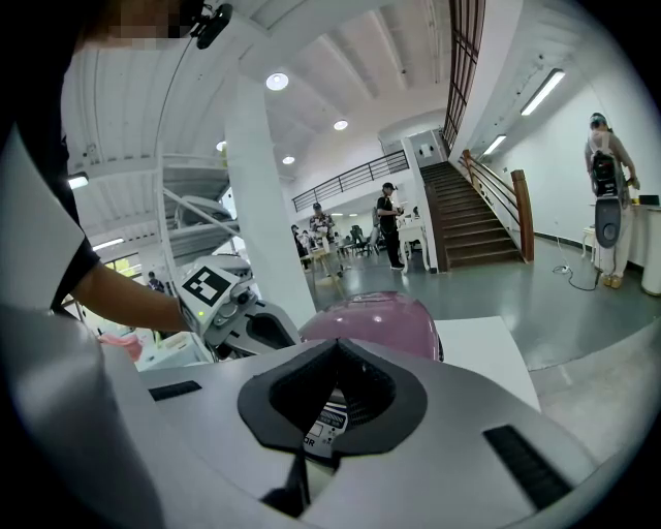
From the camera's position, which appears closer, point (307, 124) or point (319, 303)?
point (319, 303)

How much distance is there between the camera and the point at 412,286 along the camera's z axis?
6.666 ft

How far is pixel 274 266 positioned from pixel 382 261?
3.27 meters

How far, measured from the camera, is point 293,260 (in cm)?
99.9

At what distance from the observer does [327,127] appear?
225.15 inches

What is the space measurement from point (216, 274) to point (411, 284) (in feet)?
7.45

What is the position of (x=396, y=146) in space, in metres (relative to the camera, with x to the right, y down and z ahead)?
(2.486, -5.153, 5.650)

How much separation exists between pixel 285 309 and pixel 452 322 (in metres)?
0.89

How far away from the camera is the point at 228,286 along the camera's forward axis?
19.8cm

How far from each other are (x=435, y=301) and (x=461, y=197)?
9.852ft

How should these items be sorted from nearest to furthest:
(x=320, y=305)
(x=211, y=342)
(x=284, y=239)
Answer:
(x=211, y=342)
(x=284, y=239)
(x=320, y=305)

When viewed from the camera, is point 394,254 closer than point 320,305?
No

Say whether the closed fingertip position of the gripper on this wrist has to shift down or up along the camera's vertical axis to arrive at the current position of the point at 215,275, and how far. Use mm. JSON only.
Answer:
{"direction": "up", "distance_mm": 36}

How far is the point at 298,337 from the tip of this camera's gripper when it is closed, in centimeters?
12.9

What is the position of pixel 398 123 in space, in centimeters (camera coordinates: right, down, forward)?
(249.7, -595.9, 504.2)

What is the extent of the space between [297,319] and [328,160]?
7578 mm

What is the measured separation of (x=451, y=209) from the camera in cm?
287.4

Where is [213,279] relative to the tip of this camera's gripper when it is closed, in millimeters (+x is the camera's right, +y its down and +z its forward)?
(-174, -31, 81)

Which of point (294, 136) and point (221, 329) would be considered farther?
point (294, 136)

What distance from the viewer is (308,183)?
23.676 feet

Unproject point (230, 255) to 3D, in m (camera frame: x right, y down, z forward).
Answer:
(-0.742, -0.056, 0.942)

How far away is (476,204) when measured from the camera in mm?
2542

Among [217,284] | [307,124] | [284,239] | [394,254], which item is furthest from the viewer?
[307,124]

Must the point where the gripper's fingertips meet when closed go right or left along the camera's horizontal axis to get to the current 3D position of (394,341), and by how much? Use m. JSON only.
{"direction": "right", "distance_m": 0.085}

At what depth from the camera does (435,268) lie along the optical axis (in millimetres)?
2174

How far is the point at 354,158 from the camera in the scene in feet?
19.88

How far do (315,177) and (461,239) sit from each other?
6.84 m
